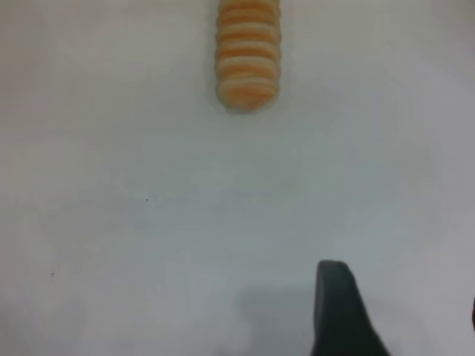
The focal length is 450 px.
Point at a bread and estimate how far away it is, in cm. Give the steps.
Pixel: (249, 55)
Opposite edges: (215, 55), (280, 55)
Apparent size = 280 − 215 = 65 px
True size ≈ 6.4 cm
Distance = focal length × true size ÷ apparent size = 450 × 6.4 ÷ 65 = 44.3 cm
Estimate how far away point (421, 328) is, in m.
0.410
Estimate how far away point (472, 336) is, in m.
0.412
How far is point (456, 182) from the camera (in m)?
0.449
